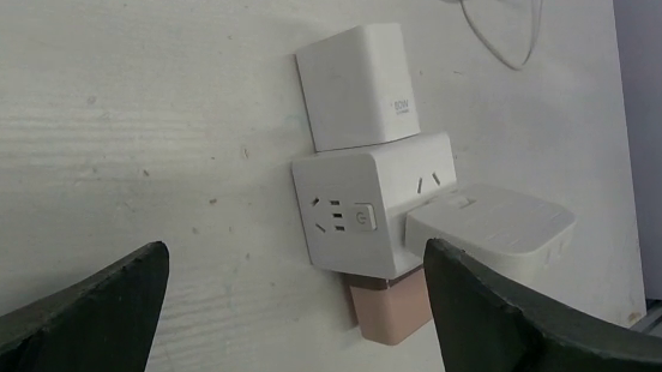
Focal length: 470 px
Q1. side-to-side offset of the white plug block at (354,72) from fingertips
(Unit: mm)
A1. 24 millimeters to the right

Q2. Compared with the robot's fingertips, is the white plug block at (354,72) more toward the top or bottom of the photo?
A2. top

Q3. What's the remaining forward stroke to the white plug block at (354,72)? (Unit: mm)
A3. approximately 102 millimeters

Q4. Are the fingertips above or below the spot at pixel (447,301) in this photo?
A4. above

